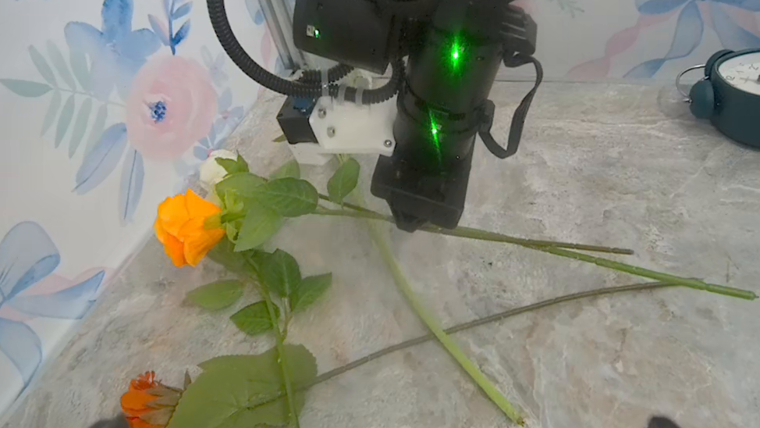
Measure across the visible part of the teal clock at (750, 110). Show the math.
Actual size ~ 9.0 cm
Opposite edges: (750, 50), (750, 145)
Size in the image = 145 - 50 = 95 px
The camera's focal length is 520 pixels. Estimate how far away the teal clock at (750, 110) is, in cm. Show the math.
Depth = focal length * actual size / size in the image = 520 * 9.0 / 95 = 49.3 cm
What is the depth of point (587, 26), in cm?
65.1
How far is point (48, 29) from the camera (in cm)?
51.5
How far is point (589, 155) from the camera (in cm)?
53.4
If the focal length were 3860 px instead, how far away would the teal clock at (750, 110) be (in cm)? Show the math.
Depth = focal length * actual size / size in the image = 3860 * 9.0 / 95 = 365.7 cm
